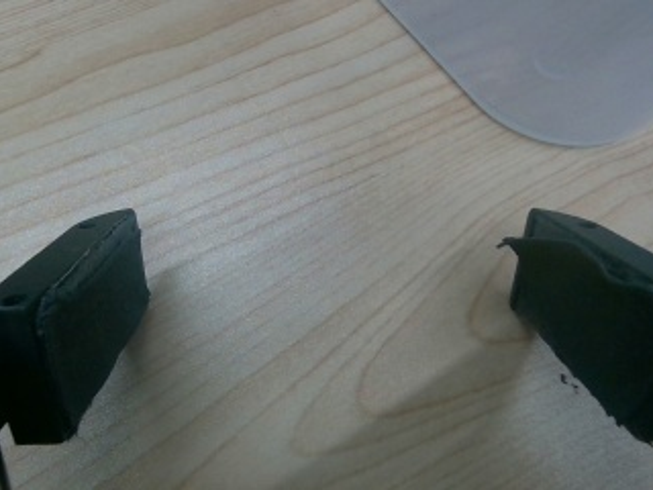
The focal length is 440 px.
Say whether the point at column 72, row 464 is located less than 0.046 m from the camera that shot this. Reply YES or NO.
NO.
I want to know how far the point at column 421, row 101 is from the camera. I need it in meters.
0.128
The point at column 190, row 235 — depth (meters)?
0.107
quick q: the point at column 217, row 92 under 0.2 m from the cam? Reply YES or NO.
YES.
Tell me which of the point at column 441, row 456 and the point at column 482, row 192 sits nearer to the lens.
point at column 441, row 456
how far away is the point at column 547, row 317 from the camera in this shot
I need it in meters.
0.085
